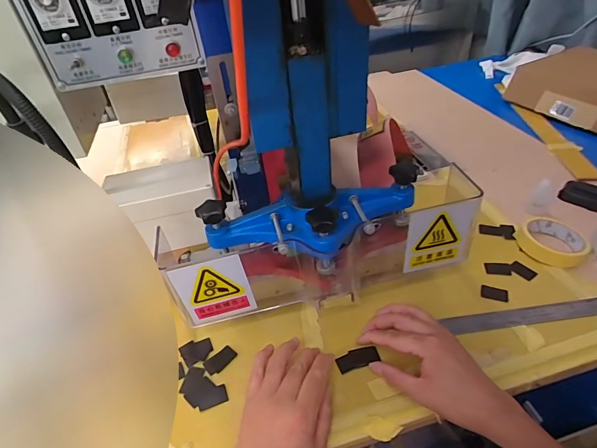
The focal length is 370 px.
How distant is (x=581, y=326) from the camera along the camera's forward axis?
47.5 centimetres

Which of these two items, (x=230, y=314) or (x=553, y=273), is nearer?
(x=230, y=314)

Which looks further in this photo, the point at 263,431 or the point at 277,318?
the point at 277,318

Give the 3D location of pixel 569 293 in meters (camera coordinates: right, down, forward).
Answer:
(0.375, 0.096, 0.518)

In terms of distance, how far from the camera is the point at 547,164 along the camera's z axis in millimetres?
802

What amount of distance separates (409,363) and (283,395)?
166 millimetres

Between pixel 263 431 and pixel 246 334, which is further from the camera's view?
pixel 246 334

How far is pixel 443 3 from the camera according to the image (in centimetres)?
149.0

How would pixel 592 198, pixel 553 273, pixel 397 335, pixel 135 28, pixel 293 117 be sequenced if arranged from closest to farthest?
pixel 293 117 → pixel 397 335 → pixel 135 28 → pixel 553 273 → pixel 592 198

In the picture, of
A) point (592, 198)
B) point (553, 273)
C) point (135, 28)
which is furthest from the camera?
point (592, 198)

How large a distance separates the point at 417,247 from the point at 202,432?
0.332 metres

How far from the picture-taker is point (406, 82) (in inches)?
50.06

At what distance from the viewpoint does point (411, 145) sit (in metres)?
0.803

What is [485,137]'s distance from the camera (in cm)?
99.3

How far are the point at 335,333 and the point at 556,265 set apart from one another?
0.343 metres

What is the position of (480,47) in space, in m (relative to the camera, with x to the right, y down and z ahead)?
(0.683, -0.662, 1.402)

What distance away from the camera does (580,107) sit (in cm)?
83.5

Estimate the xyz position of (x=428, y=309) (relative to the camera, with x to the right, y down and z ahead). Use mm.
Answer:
(188, 124, 541)

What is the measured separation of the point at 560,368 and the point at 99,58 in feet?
2.272

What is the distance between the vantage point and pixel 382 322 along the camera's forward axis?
1.556 ft

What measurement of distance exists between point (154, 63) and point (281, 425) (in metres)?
0.477

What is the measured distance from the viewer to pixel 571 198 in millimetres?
684

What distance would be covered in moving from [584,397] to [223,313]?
786 millimetres
